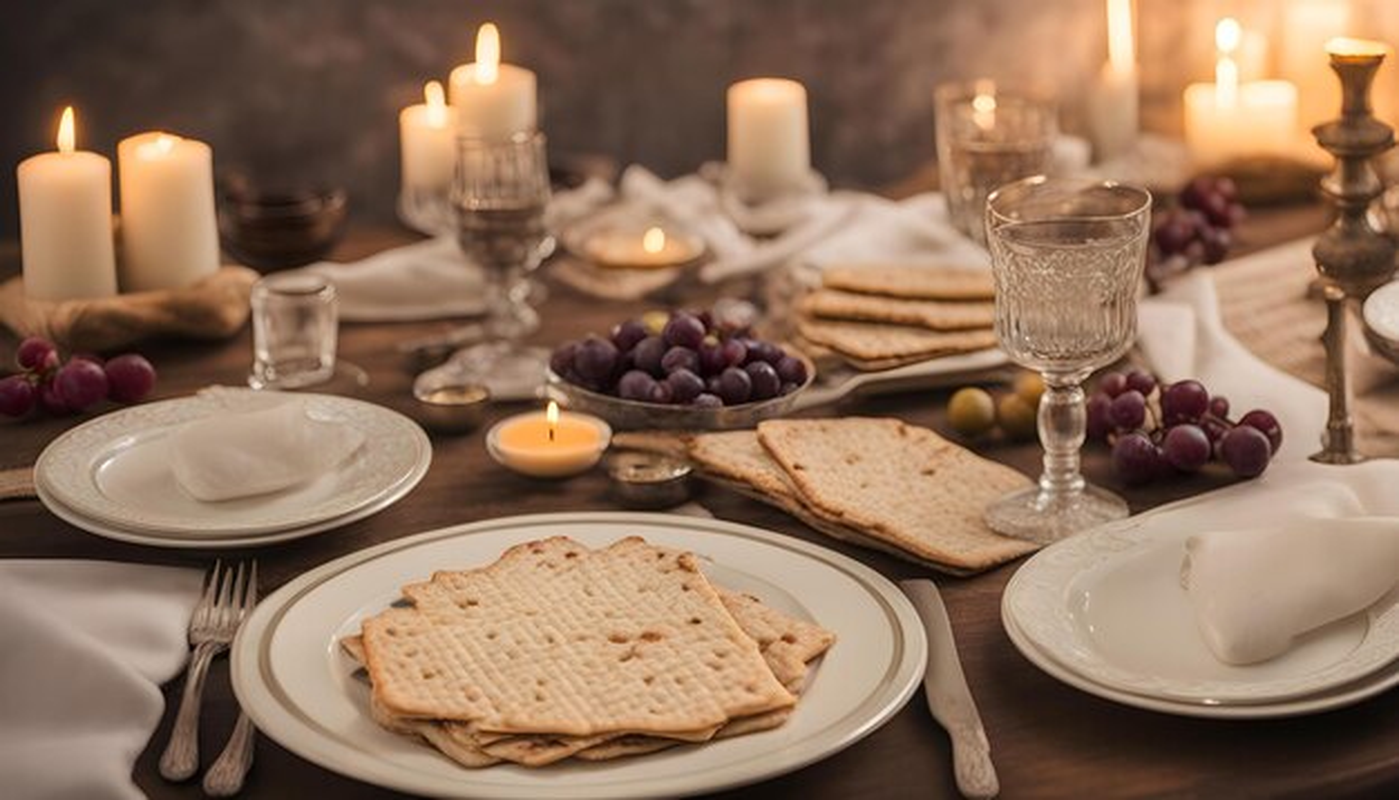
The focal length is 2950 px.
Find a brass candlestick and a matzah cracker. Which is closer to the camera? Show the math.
Brass candlestick: at (1353, 231), depth ≈ 152.1 cm
Matzah cracker: at (568, 646), depth ≈ 125.8 cm
Depths: 125.8 < 152.1
Closer: matzah cracker
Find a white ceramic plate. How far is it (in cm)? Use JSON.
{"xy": [155, 501], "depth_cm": 146.8}
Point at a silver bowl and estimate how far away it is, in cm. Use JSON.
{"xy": [673, 412], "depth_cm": 156.3}
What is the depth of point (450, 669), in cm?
123.7
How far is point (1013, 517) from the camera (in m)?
1.447
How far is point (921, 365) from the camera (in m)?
1.656
